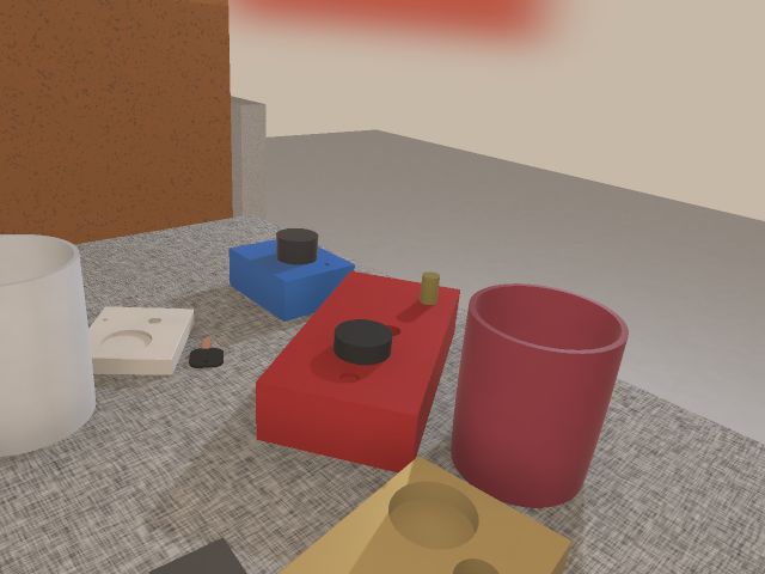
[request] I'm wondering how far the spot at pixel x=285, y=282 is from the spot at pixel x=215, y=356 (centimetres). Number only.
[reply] 9.9
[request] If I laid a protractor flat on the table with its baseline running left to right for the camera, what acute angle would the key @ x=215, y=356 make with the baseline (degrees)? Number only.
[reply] 77
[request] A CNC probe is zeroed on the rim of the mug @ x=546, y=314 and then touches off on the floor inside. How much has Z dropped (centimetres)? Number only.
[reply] 11.0
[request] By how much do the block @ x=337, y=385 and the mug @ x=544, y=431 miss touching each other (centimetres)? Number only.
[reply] 1.9
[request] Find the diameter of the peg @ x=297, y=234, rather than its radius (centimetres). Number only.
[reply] 4.3
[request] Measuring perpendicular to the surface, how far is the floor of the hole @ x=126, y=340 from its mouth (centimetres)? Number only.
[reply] 0.4
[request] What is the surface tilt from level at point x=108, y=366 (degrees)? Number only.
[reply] 90
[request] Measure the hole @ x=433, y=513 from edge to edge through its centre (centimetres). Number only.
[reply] 5.0
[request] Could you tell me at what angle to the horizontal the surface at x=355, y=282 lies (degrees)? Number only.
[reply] 0
